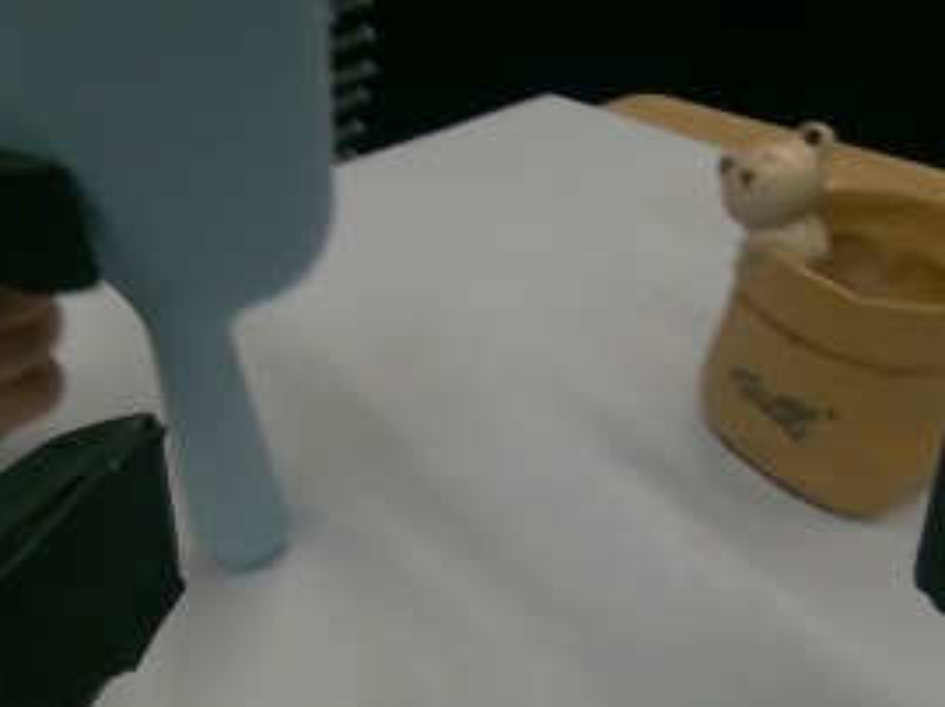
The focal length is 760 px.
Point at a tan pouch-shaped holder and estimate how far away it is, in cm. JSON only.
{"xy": [866, 337], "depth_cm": 19.7}
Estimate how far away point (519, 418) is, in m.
0.288
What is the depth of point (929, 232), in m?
0.232
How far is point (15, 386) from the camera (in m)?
0.224
